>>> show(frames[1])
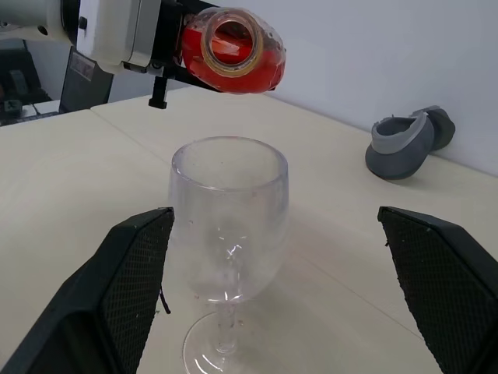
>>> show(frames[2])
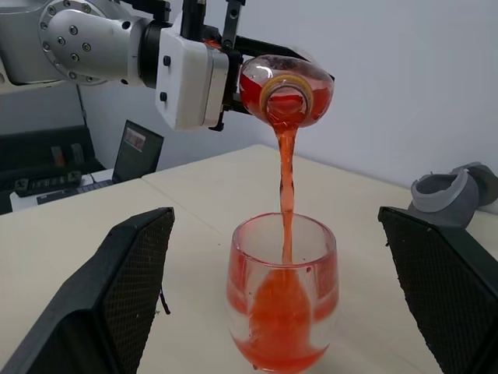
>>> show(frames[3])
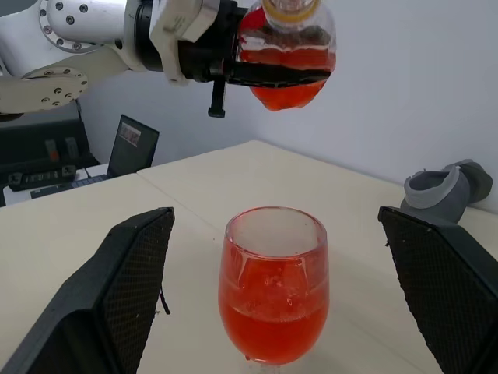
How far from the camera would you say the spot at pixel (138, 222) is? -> 8.0 centimeters
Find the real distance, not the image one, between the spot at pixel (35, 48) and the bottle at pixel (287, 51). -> 18.6 centimeters
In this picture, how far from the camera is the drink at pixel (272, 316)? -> 16.5 centimeters
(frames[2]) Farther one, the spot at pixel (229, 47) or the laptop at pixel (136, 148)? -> The laptop at pixel (136, 148)
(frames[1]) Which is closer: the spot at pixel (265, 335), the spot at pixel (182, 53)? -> The spot at pixel (182, 53)
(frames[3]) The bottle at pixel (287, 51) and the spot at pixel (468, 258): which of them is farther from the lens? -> The bottle at pixel (287, 51)
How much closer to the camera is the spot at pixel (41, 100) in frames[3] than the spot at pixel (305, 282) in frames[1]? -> 4.8 centimeters
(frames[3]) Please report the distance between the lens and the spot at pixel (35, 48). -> 22.2 centimeters
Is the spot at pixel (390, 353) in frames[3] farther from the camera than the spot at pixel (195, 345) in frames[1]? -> Yes
